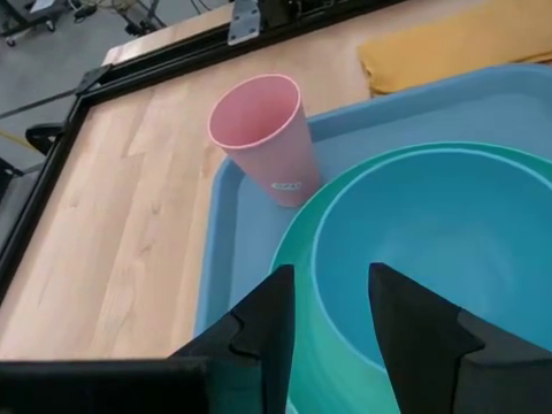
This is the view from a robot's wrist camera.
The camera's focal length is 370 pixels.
Aiming the end effector at the yellow napkin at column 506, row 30 requires, in the camera image, a move up.
To grasp the yellow napkin, the jaws have to slide right.
To be level with the yellow napkin, the gripper must still advance 0.352 m.
